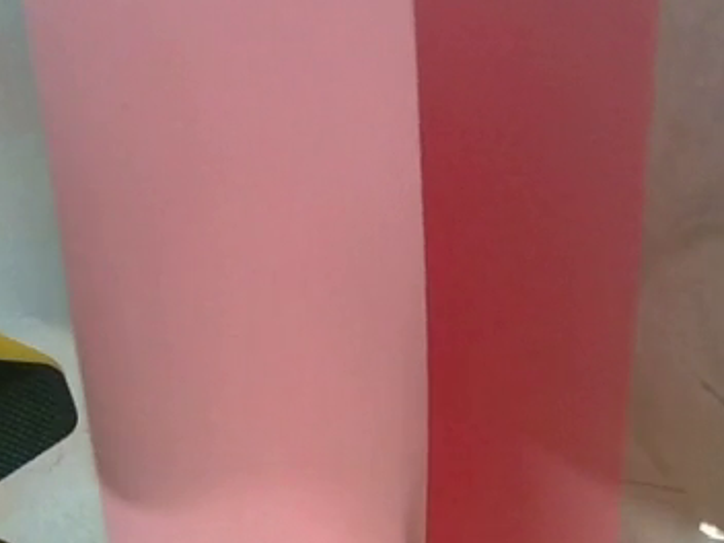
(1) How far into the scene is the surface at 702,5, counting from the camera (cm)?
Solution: 8.0 cm
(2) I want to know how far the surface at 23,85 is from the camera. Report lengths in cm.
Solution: 19.2 cm
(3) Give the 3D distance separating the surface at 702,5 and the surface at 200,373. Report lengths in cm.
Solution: 11.4 cm
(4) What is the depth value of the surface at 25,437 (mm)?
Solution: 163 mm
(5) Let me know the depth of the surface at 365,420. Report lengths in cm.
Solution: 13.0 cm
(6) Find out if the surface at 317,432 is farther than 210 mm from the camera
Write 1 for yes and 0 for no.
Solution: 0
